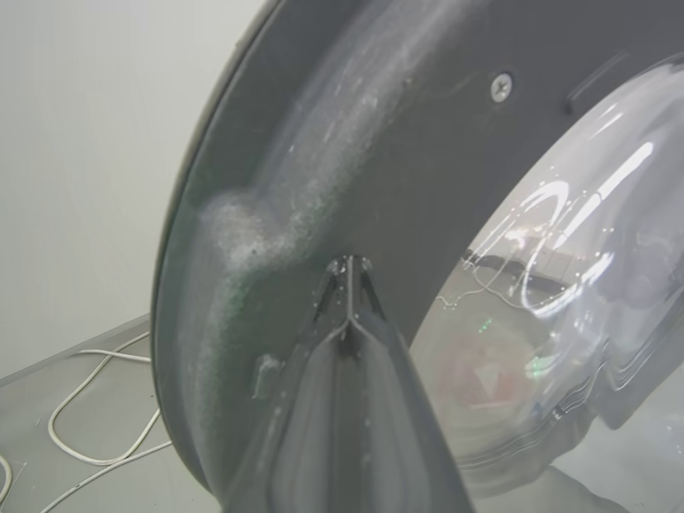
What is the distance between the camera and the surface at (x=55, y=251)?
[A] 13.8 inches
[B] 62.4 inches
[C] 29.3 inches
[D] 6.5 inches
C
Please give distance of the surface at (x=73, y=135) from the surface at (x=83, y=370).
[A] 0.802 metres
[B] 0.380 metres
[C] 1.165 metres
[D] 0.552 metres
D
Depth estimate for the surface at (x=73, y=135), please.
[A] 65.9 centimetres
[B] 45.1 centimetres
A
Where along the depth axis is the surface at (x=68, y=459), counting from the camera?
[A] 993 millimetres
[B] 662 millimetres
B
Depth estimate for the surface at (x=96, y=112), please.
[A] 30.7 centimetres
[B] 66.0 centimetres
B
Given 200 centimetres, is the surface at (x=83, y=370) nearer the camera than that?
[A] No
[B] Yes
B
